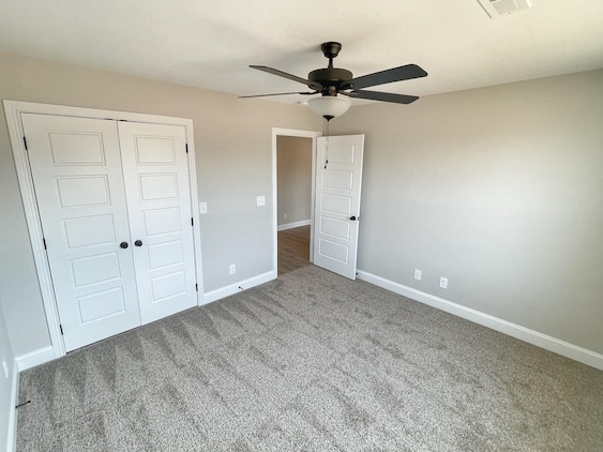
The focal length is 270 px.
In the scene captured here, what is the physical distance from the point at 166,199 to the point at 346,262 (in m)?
2.52

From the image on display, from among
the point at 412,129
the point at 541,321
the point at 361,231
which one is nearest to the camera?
the point at 541,321

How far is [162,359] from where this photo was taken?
2404 millimetres

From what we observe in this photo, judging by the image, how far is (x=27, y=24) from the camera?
4.75ft

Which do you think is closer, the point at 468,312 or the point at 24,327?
the point at 24,327

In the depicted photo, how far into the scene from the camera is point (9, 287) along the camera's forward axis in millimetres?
2129

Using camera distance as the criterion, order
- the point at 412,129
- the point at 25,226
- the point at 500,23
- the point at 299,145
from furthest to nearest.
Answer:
1. the point at 299,145
2. the point at 412,129
3. the point at 25,226
4. the point at 500,23

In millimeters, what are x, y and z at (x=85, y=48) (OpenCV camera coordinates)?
(-1456, -1196, 1787)

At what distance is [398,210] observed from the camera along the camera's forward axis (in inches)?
136

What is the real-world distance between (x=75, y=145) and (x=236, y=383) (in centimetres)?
232

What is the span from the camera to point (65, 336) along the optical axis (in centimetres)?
244

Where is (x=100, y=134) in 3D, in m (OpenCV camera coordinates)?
(-1.73, -0.79, 2.31)

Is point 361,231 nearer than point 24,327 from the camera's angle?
No

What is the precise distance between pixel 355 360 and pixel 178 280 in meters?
2.03

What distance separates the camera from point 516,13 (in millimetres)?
1319

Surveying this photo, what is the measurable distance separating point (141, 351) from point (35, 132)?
78.4 inches

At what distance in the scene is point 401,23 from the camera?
1437 mm

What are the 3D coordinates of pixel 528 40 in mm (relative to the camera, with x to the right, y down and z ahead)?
(1375, -1127, 1609)

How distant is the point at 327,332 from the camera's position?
280 centimetres

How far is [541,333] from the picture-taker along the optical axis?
2639mm

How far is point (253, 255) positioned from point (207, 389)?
1821 millimetres

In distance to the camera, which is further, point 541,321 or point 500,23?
point 541,321

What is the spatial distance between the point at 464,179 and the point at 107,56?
3345mm
